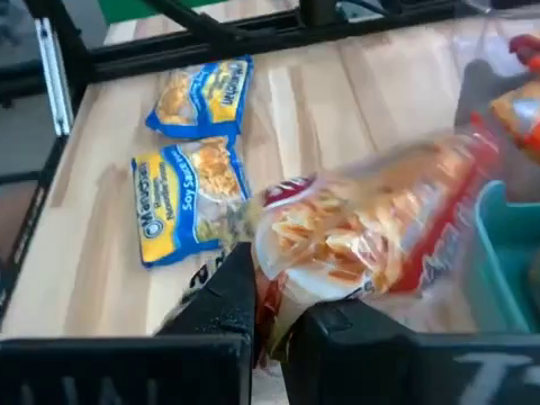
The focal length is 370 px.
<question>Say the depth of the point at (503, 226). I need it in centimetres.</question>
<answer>28.6</answer>
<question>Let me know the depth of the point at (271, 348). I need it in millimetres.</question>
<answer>83</answer>
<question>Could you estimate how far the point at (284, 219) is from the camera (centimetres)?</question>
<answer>8.9</answer>
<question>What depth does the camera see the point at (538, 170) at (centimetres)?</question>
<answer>27.4</answer>
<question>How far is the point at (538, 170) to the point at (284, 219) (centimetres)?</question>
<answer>26.2</answer>
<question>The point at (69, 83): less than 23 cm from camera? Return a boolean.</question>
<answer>False</answer>
